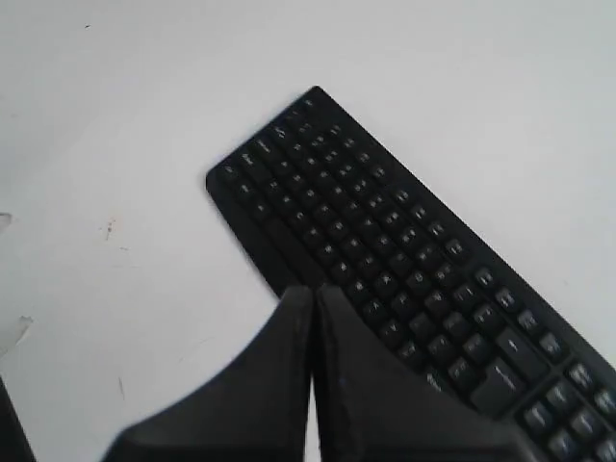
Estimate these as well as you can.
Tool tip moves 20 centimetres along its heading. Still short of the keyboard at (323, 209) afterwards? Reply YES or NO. YES
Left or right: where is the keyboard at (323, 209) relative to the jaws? right
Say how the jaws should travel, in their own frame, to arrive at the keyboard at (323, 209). right by 1.5 centimetres, down by 6.0 centimetres, forward by 26.3 centimetres
